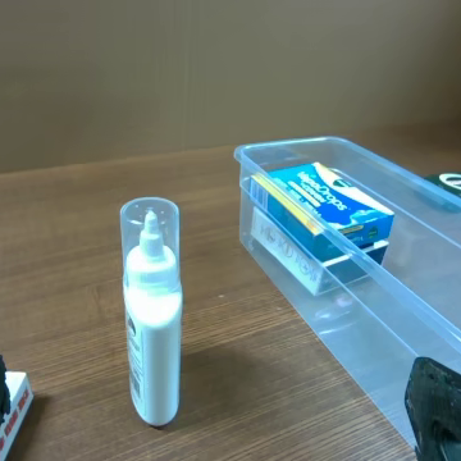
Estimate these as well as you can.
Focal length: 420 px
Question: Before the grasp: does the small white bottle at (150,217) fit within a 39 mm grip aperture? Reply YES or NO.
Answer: YES

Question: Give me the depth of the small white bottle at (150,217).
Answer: 8.0 in

